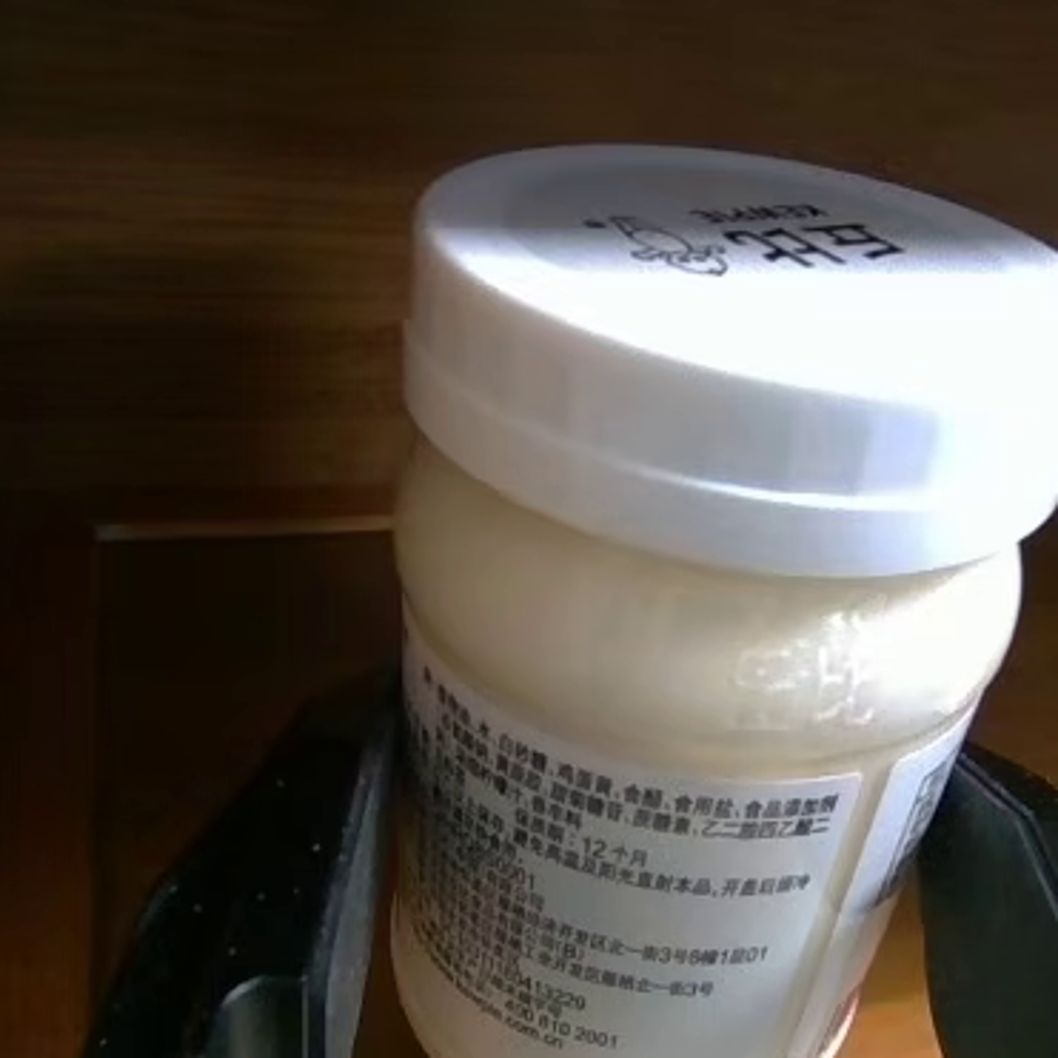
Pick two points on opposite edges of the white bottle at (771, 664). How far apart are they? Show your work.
Actual size: about 4.3 cm
Edges: (406, 632), (986, 684)
Size in the image = sqrt((986 - 406)^2 + (684 - 632)^2) = 582 px
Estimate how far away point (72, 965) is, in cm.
12.5
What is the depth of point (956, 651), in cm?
7.8
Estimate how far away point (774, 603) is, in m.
0.072
